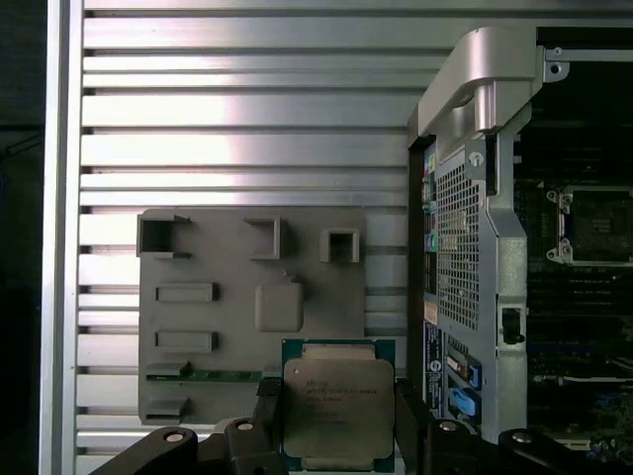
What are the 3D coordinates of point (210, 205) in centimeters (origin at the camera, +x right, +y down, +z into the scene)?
(-10.4, -3.6, 39.0)

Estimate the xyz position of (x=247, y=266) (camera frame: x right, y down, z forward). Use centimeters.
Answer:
(-6.4, 2.4, 38.0)

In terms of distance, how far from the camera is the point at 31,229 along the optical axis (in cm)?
124.8

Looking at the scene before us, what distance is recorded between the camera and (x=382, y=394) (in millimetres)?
150

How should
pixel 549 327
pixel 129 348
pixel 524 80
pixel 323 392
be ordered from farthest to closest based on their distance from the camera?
pixel 129 348 → pixel 549 327 → pixel 524 80 → pixel 323 392

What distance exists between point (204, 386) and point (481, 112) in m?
0.331

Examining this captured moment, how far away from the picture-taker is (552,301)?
1.187ft

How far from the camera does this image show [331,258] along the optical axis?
0.372 metres

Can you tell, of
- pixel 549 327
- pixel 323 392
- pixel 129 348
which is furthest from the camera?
pixel 129 348

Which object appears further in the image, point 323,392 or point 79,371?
point 79,371

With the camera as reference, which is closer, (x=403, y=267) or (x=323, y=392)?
(x=323, y=392)

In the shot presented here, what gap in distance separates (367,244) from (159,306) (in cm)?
21.0

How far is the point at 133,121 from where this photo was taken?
15.45 inches

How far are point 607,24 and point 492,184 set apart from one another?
0.309 metres

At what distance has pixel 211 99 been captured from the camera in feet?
1.287

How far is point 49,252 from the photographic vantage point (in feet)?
1.275

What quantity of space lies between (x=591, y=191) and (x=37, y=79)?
1.554 metres

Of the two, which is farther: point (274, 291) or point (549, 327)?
point (549, 327)

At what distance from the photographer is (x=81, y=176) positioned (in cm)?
39.2

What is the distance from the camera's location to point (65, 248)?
1.282ft

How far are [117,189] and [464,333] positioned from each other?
34.5cm

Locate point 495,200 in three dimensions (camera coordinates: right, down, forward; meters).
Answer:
(0.107, -0.024, 0.231)

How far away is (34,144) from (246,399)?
1.172 m
